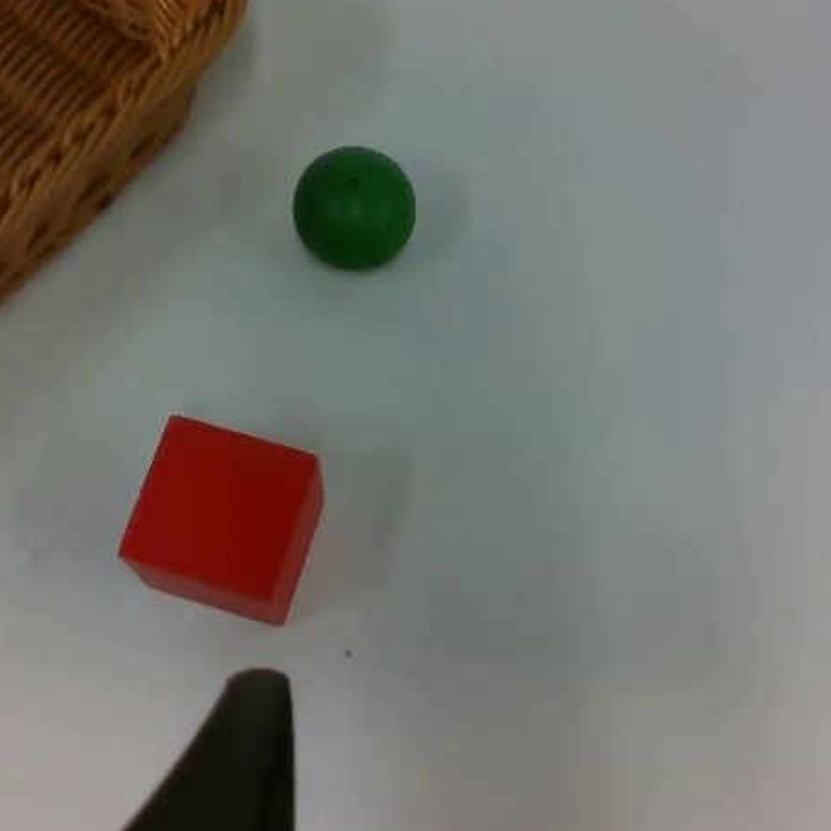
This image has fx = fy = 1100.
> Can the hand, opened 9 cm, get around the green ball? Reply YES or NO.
YES
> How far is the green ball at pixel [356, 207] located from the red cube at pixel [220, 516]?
Roughly 12.3 cm
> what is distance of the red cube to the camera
Roughly 33.5 cm
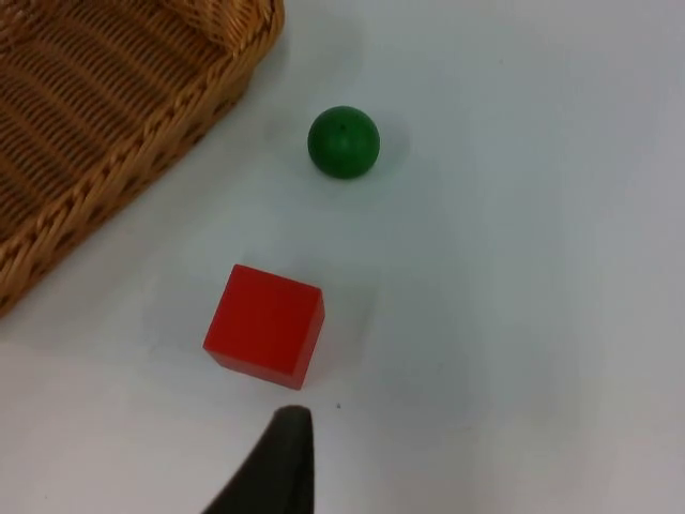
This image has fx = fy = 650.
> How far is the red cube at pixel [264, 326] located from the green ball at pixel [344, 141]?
Roughly 12.5 cm
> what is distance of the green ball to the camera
Roughly 38.9 cm
